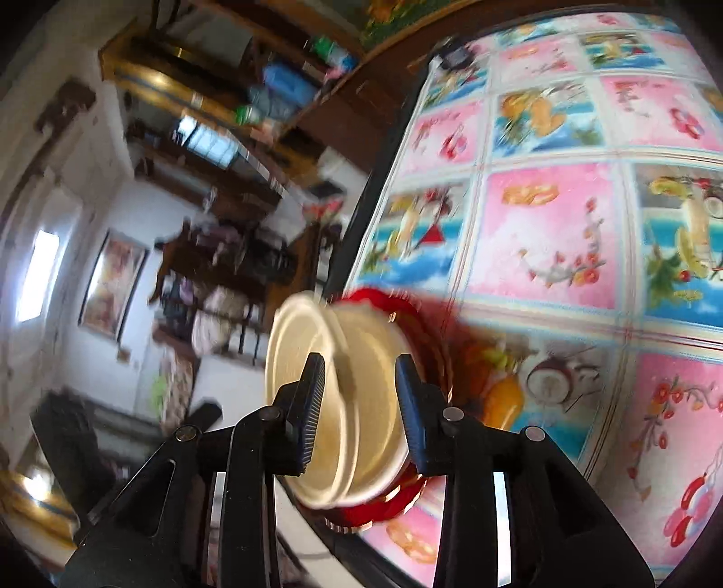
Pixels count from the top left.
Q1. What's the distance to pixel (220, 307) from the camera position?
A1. 124.1 cm

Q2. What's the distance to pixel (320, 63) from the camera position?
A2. 106.1 cm

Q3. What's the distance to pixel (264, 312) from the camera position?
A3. 117.4 cm

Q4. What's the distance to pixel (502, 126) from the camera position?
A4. 23.6 cm

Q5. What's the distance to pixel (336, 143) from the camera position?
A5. 150.6 cm

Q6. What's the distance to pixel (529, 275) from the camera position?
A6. 17.4 cm

